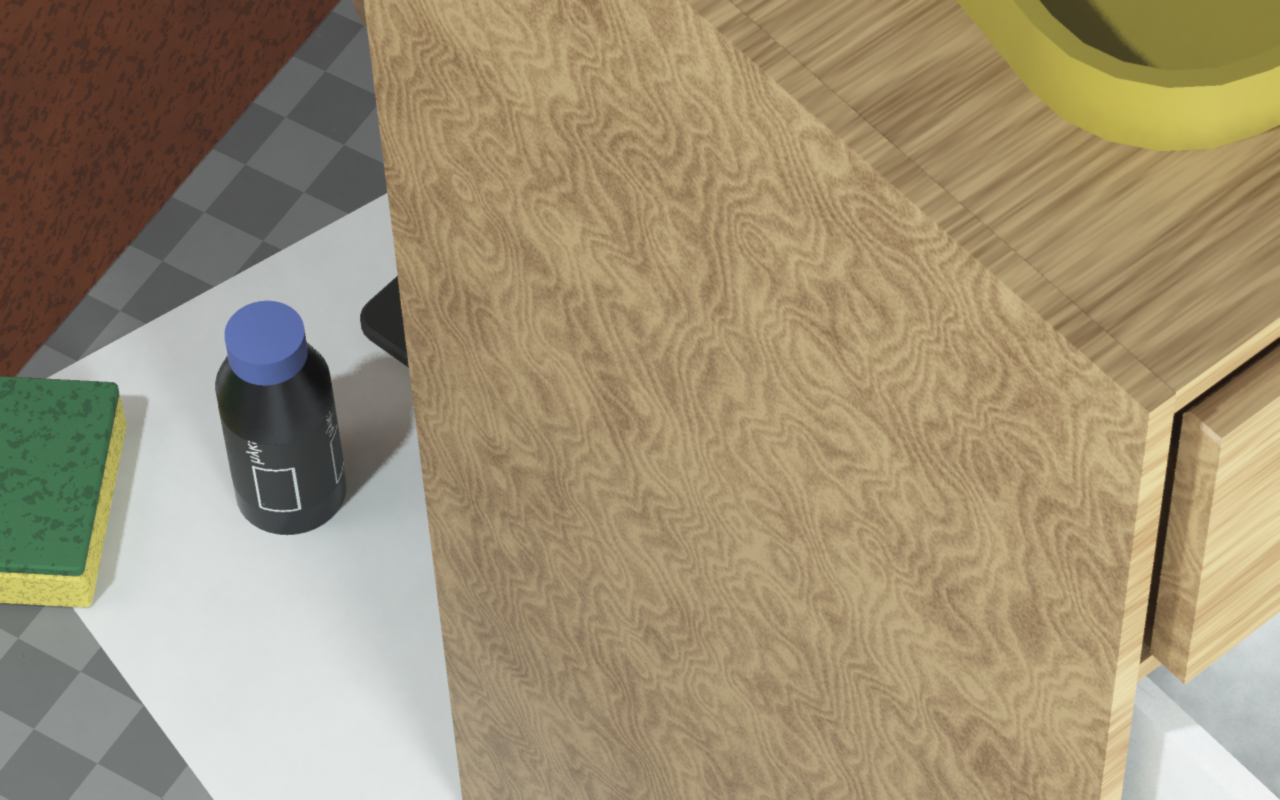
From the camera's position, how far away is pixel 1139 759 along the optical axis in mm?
1026

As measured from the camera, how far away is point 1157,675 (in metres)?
1.110

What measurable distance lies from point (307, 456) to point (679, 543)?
39.5cm

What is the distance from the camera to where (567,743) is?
1.348 metres

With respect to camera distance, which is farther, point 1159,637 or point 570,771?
point 570,771

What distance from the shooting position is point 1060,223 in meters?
0.920

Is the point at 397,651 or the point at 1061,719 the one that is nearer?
the point at 1061,719

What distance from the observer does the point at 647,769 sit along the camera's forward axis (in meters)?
1.296

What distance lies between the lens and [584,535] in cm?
122.4

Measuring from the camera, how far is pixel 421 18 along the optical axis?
1102 mm

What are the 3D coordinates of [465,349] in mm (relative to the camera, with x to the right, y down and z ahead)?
(-53, -15, 1218)

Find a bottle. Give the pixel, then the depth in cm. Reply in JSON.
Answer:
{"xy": [279, 422], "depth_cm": 151.1}

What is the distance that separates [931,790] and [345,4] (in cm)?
71.2

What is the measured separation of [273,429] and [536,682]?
0.715 feet

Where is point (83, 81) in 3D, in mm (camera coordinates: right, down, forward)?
(-270, -154, 1948)

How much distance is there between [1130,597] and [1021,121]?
0.378ft

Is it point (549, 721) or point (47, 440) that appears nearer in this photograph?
point (549, 721)

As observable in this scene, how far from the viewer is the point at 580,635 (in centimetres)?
127.7
